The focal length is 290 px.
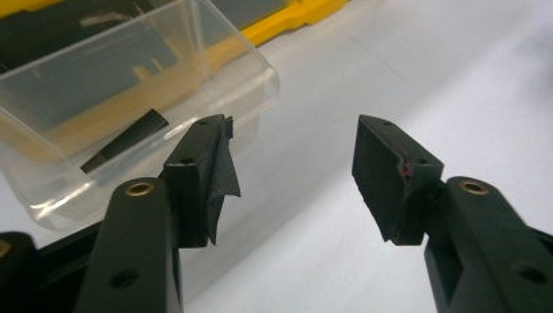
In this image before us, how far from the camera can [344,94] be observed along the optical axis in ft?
0.891

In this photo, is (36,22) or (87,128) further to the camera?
(87,128)

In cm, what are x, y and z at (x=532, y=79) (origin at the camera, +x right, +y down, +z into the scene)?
(26.7, -8.0, 30.2)

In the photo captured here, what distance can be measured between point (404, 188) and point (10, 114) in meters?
0.178

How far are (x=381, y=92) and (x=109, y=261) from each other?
27.1 cm

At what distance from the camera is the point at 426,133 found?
10.28 inches

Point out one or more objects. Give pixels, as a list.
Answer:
- clear drawer (125, 97)

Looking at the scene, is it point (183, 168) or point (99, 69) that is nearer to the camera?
point (183, 168)

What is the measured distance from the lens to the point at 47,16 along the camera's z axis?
17.0cm

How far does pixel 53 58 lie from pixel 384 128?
15.3 centimetres

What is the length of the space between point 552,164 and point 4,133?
397 millimetres

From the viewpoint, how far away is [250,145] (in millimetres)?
240

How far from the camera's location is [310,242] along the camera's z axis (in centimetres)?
21.1

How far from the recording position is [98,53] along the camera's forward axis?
0.153 meters

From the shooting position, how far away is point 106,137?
224mm

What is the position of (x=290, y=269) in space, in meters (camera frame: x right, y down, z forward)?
(0.010, 0.078, 0.202)

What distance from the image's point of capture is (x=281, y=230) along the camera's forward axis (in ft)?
0.698

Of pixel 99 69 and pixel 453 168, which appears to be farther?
pixel 453 168
